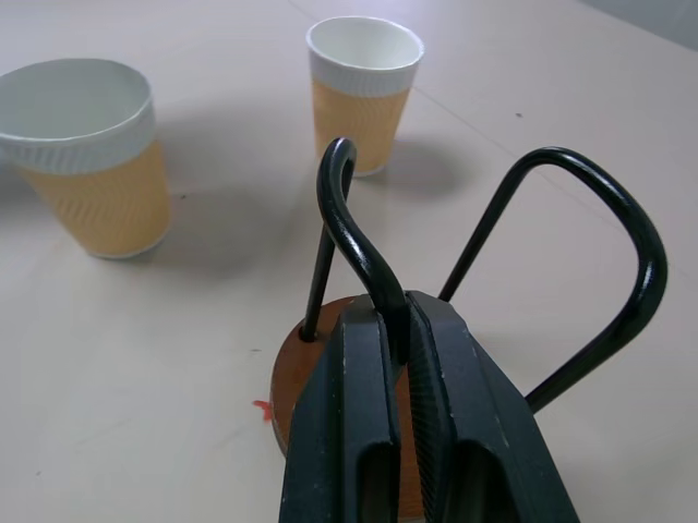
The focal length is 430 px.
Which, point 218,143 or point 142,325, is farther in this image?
point 218,143

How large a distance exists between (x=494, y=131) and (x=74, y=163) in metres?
0.318

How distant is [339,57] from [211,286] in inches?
6.78

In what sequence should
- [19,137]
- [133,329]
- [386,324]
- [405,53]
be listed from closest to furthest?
1. [386,324]
2. [19,137]
3. [133,329]
4. [405,53]

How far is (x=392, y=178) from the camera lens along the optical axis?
0.320 m

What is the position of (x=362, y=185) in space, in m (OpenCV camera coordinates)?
(0.014, -0.055, 0.311)

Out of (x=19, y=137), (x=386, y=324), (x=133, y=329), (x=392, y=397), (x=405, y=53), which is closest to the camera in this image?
(x=392, y=397)

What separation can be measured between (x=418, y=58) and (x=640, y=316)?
223 millimetres

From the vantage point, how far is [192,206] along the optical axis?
282 millimetres

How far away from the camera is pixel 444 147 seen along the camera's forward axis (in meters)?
0.349

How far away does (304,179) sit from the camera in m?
0.310

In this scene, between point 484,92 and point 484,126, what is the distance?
0.063 meters

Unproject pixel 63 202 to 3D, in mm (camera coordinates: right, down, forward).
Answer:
(-137, -29, 209)

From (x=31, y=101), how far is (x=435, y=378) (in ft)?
0.803

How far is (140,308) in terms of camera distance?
9.13 inches

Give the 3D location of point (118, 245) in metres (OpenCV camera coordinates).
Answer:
(-0.126, -0.009, 0.241)

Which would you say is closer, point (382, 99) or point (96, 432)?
point (96, 432)

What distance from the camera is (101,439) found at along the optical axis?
0.188 m

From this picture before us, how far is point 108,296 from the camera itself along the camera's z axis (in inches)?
9.26

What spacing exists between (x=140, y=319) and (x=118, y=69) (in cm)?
13.2

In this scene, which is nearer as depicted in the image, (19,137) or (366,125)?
(19,137)

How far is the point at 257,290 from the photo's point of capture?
24.5cm

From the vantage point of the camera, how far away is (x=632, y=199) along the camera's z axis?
0.094m
